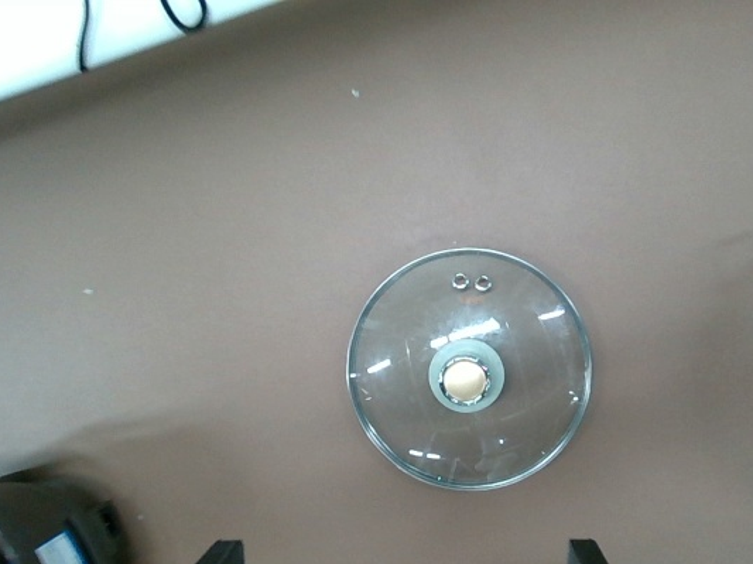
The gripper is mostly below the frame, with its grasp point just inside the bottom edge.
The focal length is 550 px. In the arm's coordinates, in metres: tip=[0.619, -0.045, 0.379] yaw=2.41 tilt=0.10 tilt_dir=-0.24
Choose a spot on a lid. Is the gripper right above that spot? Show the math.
Lid: pixel (471, 356)
Going straight down, the gripper lands at: (463, 363)
Offset right in the picture ≈ 0.006 m
Offset up in the picture ≈ 0.005 m
Picture right, in the arm's axes = (cos(yaw), sin(yaw)) = (cos(2.41), sin(2.41)) = (-0.744, 0.668)
Picture up, in the arm's axes = (-sin(yaw), cos(yaw)) = (-0.668, -0.744)
Move = offset right × picture right + offset up × picture up = 0.006 × (-0.744, 0.668) + 0.005 × (-0.668, -0.744) = (-0.008, 0.000) m
Target = tip + move = (0.619, -0.045) + (-0.008, 0.000) = (0.611, -0.045) m
Distance to move = √((-0.008)² + 0.000²) = 0.008 m
Lined up (within 0.02 m)? 0.008 < 0.02, so yes
